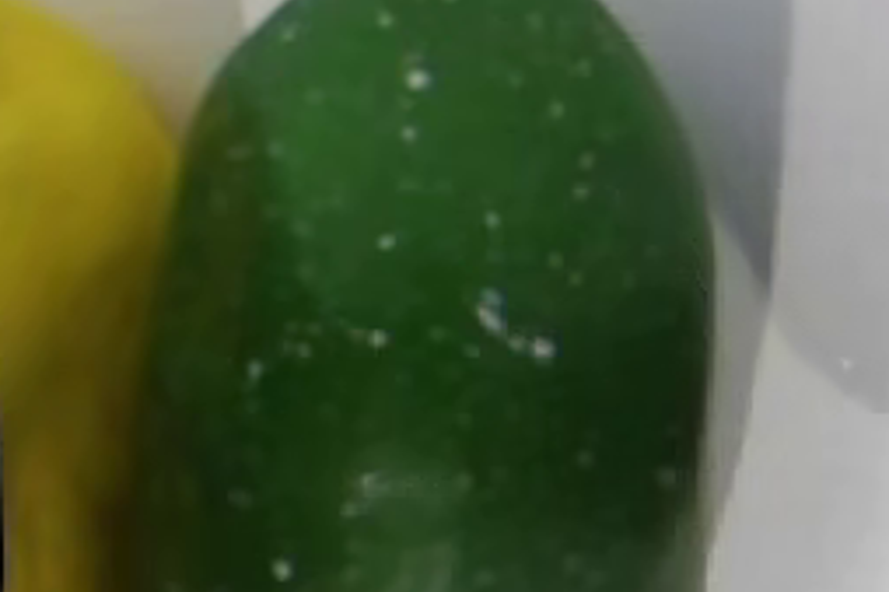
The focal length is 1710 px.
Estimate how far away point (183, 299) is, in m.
0.12
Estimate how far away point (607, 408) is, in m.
0.11
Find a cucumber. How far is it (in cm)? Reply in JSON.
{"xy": [418, 516], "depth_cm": 11.1}
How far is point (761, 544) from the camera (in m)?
0.14
